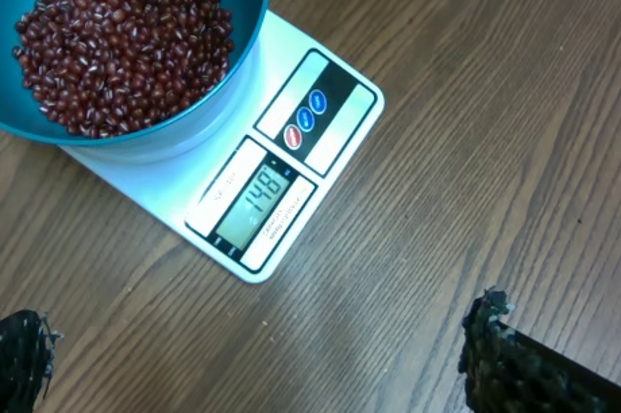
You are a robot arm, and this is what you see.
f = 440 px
What's the grasp width for the display at x=251, y=208, in centimeters? Just the number.
2
What's the span of the display at x=251, y=208 along its longest direction, in centimeters? Just the number.
5
